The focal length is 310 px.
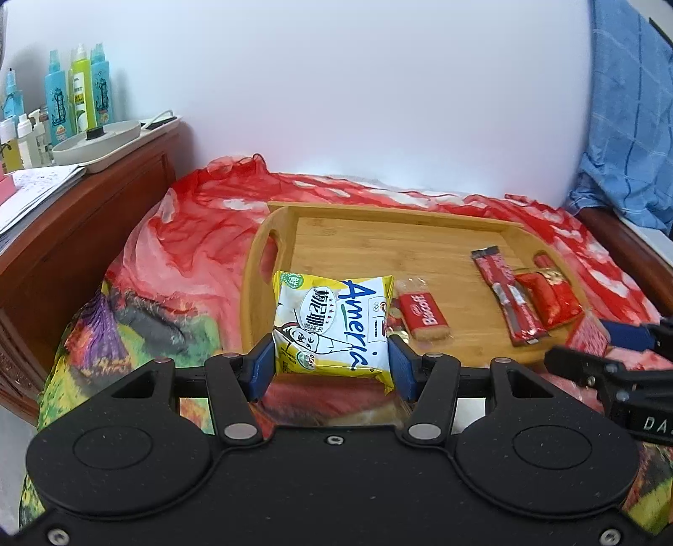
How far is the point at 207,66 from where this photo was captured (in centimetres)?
50.2

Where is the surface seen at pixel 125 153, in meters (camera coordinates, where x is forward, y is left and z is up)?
(0.374, 0.316, 0.168)

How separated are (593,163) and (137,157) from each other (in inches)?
36.70

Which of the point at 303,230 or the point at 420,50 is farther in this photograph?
the point at 420,50

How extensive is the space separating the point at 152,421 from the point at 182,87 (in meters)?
0.677

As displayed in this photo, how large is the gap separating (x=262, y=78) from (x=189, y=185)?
25.3cm

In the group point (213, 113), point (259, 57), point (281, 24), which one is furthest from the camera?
point (213, 113)

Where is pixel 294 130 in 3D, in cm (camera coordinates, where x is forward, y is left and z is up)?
(59.6, 8.3, 27.4)

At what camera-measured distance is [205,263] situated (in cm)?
31.2

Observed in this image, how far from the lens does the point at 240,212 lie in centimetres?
43.2

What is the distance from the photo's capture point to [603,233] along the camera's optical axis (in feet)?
1.672

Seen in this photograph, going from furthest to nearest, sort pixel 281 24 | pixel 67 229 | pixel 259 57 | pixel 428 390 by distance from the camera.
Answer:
pixel 259 57 > pixel 281 24 > pixel 67 229 > pixel 428 390

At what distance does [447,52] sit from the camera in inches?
19.37

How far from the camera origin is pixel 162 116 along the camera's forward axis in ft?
1.738

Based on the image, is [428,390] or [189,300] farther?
[189,300]

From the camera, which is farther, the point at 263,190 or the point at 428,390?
the point at 263,190

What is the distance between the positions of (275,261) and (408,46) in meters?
0.498

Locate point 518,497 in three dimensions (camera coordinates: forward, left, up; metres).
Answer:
(0.036, -0.032, -0.040)

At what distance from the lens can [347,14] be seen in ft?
1.488

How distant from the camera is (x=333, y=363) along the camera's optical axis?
0.141 m

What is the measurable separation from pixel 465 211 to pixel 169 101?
0.630 meters

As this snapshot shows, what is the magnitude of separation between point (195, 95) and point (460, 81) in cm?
54.8

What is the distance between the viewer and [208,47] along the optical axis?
477mm
